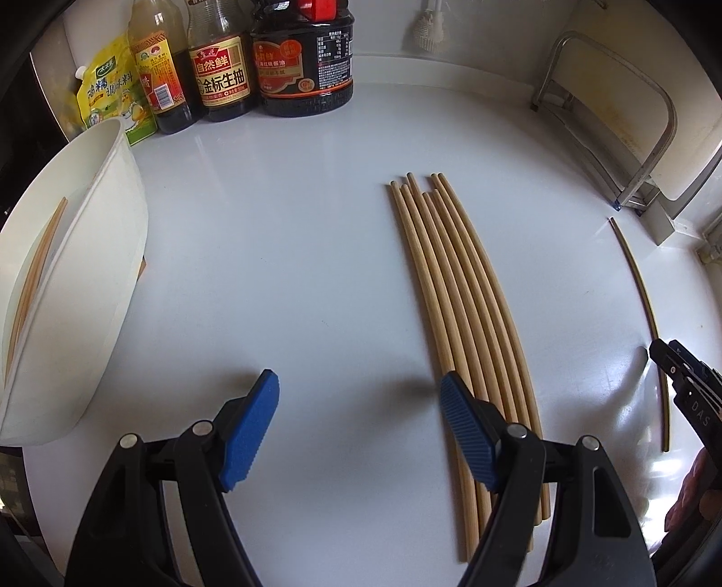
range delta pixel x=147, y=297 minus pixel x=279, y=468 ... 3.3 cm
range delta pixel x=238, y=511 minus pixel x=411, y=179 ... -8.4 cm
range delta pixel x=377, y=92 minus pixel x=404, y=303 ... 11.0 cm
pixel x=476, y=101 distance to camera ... 26.6 cm
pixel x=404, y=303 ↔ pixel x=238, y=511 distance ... 13.9 cm
